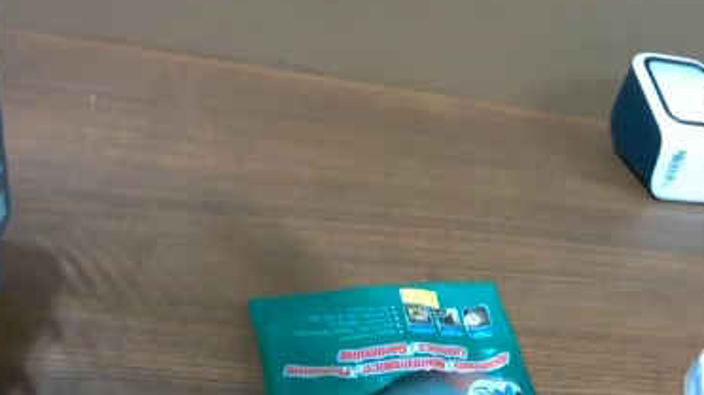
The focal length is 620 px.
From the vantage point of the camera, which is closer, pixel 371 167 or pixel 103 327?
pixel 103 327

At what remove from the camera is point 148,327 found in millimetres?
323

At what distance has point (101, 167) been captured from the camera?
44.2 cm

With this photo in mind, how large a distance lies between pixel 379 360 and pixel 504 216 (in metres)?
0.195

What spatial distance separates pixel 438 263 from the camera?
1.289ft

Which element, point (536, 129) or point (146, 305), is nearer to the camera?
point (146, 305)

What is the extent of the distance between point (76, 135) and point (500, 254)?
310 mm

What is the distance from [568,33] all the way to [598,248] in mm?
250

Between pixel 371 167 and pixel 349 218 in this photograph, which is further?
pixel 371 167

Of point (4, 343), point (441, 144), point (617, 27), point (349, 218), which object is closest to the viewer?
point (4, 343)

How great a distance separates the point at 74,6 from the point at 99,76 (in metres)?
0.089

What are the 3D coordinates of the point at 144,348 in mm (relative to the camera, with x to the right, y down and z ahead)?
(-99, 74, 312)

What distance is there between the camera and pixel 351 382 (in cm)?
28.2

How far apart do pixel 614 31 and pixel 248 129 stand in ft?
1.168

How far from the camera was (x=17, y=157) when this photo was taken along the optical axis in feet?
1.446

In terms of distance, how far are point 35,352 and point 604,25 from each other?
0.530 metres

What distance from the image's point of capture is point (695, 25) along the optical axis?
570 millimetres

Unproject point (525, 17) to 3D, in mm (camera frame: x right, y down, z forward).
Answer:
(164, -169, 577)

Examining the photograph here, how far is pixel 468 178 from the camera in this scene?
490 millimetres

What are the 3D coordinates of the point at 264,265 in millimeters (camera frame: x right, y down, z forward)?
(-50, 41, 374)

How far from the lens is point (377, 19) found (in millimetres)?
588

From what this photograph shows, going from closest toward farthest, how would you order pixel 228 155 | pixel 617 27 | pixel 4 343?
pixel 4 343, pixel 228 155, pixel 617 27

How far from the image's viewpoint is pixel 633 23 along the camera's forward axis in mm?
572
